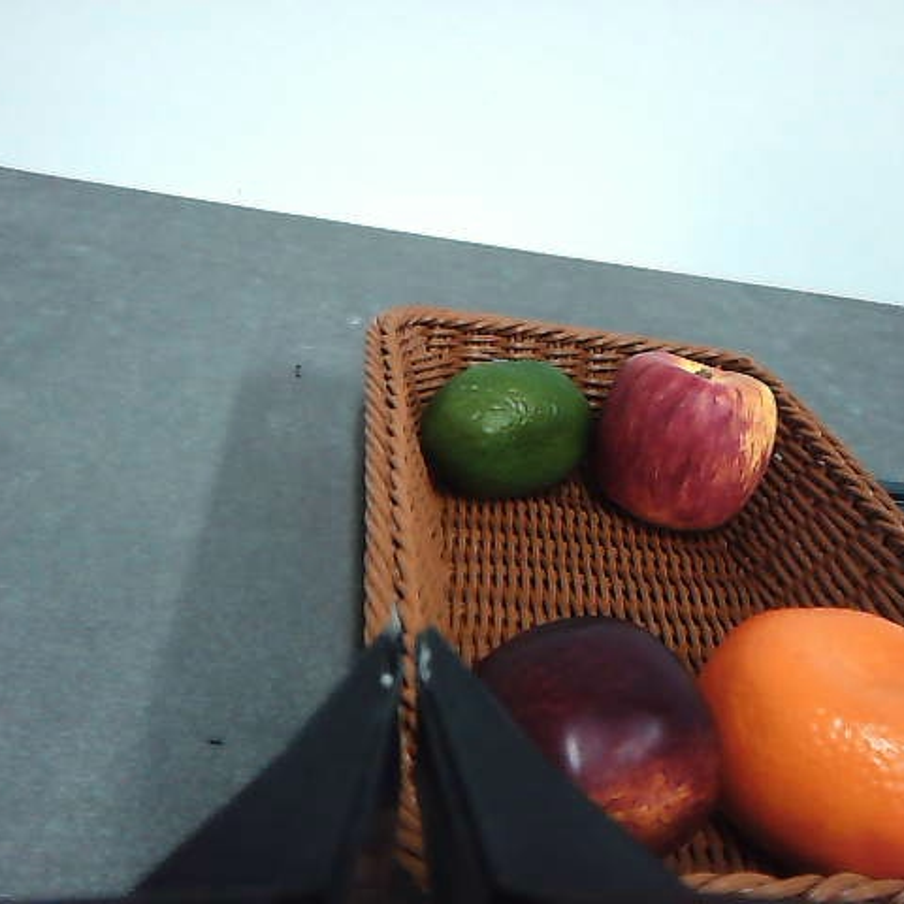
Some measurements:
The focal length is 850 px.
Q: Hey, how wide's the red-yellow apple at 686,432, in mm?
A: 68 millimetres
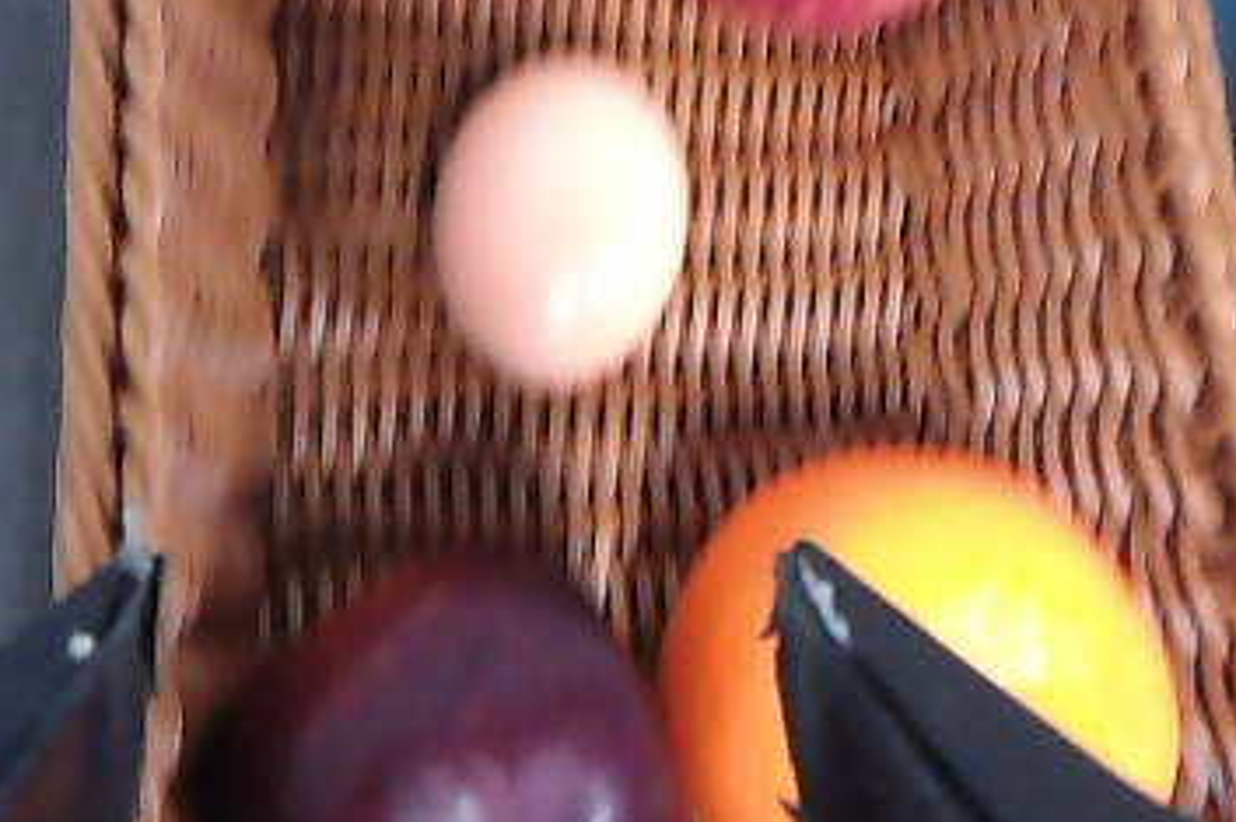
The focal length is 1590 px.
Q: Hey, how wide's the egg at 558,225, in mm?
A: 42 millimetres
